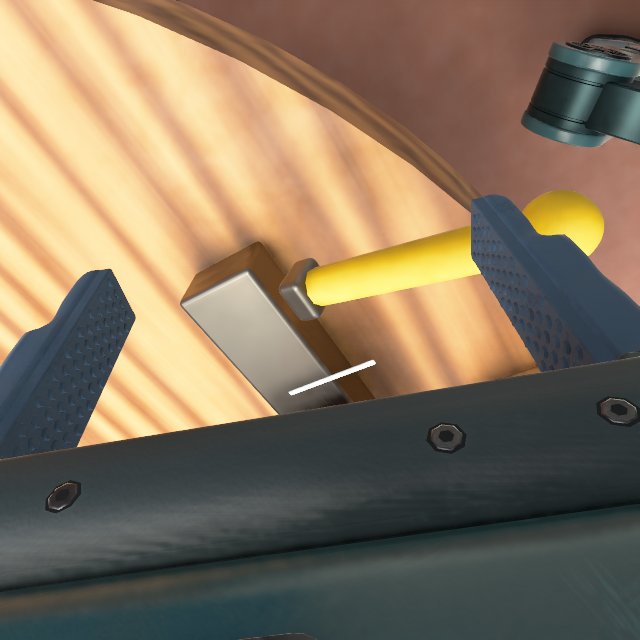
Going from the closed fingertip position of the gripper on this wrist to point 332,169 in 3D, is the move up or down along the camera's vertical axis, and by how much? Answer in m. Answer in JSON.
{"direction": "up", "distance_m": 0.073}

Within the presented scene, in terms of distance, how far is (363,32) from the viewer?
0.913 meters

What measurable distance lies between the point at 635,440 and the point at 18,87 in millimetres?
344

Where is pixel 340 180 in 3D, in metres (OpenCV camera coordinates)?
(0.013, -0.086, 0.297)

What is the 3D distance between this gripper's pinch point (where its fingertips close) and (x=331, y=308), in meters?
0.205

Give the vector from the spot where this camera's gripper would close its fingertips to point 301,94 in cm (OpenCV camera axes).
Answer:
(-0.2, -10.8, 11.8)

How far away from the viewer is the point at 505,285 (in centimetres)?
12.3

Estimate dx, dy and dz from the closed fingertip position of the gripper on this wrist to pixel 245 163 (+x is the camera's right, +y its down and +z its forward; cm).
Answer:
(-3.7, -7.8, 14.4)

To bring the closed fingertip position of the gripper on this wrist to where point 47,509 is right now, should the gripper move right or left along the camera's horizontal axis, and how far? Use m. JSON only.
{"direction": "left", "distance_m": 0.027}

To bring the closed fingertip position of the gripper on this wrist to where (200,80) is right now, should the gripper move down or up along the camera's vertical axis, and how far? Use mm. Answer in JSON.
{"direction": "up", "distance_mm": 116}

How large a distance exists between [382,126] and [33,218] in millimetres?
247

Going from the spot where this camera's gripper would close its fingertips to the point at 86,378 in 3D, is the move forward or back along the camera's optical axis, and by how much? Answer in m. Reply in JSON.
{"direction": "back", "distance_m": 0.026}

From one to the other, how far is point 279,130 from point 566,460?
266mm

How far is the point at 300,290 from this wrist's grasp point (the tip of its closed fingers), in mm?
84

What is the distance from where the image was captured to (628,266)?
1151 millimetres

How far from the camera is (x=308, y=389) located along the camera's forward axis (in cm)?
35.2

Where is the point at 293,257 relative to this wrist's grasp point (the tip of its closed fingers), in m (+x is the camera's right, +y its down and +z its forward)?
(-0.010, -0.025, 0.181)

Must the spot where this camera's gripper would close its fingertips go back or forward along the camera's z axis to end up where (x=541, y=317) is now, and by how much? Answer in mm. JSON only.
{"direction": "back", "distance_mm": 49}

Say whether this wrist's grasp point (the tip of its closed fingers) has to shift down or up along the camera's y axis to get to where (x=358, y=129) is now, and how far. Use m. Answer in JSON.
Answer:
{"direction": "up", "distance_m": 0.092}

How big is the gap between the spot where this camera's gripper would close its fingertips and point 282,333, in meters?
0.174
